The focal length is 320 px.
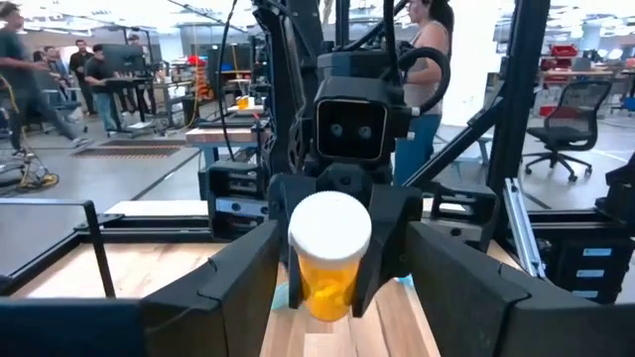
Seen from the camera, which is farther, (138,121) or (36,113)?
(138,121)

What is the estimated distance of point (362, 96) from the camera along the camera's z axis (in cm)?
19.2

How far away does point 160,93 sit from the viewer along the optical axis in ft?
16.736

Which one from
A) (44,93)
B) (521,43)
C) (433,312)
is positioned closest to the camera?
(433,312)

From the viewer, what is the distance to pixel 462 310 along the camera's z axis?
0.243ft

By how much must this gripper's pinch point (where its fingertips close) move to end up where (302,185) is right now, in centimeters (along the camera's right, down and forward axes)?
(-2.0, -1.6, 7.7)

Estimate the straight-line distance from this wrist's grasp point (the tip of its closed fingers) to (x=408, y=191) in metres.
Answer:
0.086

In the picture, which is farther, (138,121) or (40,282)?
(138,121)

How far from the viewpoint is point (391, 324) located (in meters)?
0.374

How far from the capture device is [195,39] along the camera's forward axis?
4.654 metres

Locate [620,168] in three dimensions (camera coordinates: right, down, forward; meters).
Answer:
(0.512, -0.022, 0.541)

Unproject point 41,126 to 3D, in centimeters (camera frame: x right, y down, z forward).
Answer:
(-423.9, -83.2, 483.9)

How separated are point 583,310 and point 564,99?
4.199 m

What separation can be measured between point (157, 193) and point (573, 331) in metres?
3.188

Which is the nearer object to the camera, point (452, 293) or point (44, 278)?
point (452, 293)

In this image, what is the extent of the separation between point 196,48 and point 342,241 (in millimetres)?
5275

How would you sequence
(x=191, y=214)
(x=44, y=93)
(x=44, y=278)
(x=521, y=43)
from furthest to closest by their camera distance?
1. (x=44, y=93)
2. (x=191, y=214)
3. (x=44, y=278)
4. (x=521, y=43)

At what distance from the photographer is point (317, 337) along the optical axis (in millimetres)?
359

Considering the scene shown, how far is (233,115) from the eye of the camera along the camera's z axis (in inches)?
75.31

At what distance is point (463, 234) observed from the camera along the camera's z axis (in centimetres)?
20.3

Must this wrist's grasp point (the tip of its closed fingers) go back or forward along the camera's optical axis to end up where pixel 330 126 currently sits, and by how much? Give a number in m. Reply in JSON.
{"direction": "forward", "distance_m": 0.093}

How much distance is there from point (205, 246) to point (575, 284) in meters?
0.649

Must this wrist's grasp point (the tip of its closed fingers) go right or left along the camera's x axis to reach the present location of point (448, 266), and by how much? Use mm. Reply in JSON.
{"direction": "right", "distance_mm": 22}

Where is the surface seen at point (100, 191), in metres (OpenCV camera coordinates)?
(-2.030, 0.101, 2.954)

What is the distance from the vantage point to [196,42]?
4.661 meters

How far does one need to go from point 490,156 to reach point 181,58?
5.131m

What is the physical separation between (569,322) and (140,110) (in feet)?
19.121
